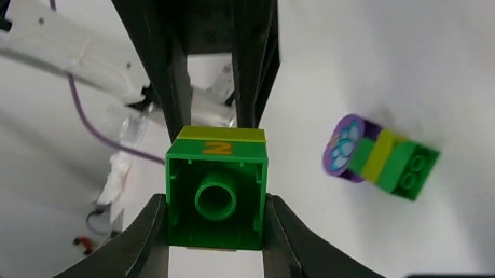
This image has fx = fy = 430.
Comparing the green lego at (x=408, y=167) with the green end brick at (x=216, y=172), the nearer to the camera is the green end brick.
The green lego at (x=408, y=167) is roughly 1.4 inches across.
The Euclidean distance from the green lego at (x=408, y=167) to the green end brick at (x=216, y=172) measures 10.1 inches.
